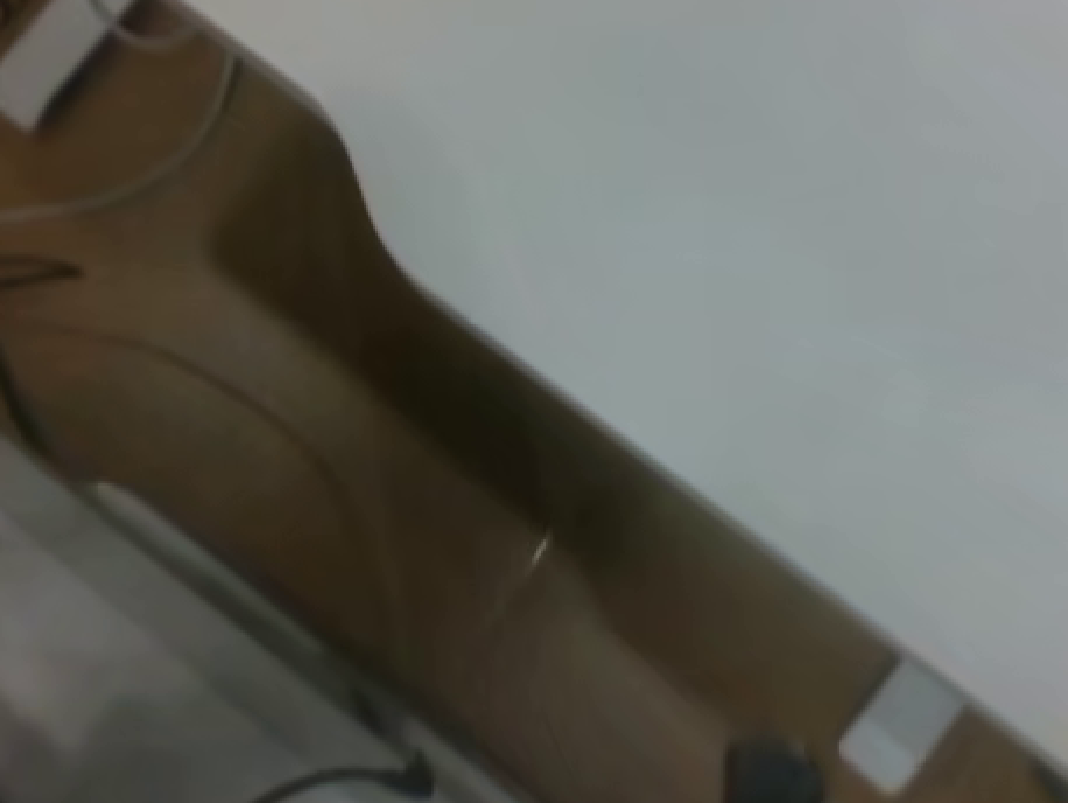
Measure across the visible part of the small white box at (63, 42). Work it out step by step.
Actual size ≈ 6.9 cm
Opposite edges: (35, 19), (87, 62)
Size in the image = √((87 - 35)² + (62 - 19)²) = 67 px
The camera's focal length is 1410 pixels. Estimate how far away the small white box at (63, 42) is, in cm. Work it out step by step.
Distance from the camera = focal length · actual size / size in the image = 1410 · 6.9 / 67 = 145.2 cm
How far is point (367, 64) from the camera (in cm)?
41.2
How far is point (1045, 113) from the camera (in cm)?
39.2
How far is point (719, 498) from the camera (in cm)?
38.1
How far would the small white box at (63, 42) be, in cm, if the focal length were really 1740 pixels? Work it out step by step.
Distance from the camera = focal length · actual size / size in the image = 1740 · 6.9 / 67 = 179.2 cm
